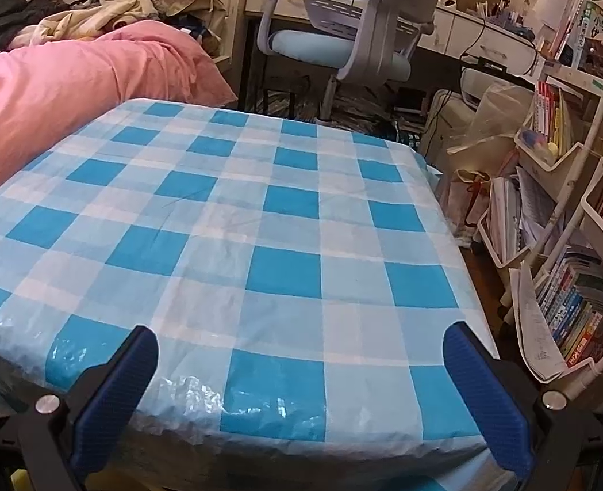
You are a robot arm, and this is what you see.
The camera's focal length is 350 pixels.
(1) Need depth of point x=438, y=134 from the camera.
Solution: approximately 127.8 cm
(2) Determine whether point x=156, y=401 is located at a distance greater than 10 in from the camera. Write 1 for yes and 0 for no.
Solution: 0
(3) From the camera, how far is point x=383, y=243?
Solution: approximately 33.0 cm
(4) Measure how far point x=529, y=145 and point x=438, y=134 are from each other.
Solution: approximately 51.7 cm
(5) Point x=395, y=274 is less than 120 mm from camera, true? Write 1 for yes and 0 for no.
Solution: 0
